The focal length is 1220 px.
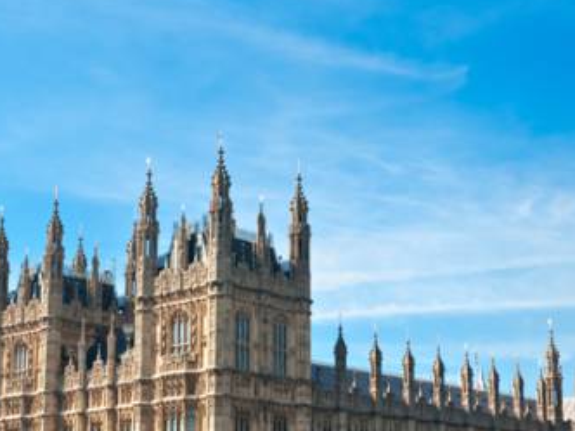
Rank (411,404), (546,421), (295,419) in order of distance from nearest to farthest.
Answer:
(295,419) → (411,404) → (546,421)

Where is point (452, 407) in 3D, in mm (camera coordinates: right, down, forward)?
(9188, 10930, 71832)

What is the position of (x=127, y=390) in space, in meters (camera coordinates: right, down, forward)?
(-7.72, 8.46, 58.66)

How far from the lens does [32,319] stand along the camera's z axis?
64.8 metres

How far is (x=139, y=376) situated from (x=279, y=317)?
23.4ft

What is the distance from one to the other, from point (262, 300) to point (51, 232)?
1456cm

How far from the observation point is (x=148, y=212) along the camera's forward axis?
2366 inches

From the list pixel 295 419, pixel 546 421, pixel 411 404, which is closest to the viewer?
pixel 295 419

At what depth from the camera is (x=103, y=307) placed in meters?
66.8

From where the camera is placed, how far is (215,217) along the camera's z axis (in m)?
56.1

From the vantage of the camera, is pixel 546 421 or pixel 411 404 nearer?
pixel 411 404

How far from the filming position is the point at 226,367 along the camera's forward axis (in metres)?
54.1

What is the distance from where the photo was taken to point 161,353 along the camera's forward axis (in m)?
57.1

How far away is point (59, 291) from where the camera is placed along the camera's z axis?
210 ft

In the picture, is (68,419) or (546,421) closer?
(68,419)

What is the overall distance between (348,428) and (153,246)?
13.4 meters

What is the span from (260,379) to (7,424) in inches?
647

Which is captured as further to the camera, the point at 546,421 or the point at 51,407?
the point at 546,421

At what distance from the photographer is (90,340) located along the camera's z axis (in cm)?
6513

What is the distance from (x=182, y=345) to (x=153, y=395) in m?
2.80

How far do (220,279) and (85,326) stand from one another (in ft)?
42.9

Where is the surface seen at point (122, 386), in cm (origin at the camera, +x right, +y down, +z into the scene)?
(-800, 833, 5884)

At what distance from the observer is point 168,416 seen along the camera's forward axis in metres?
56.1
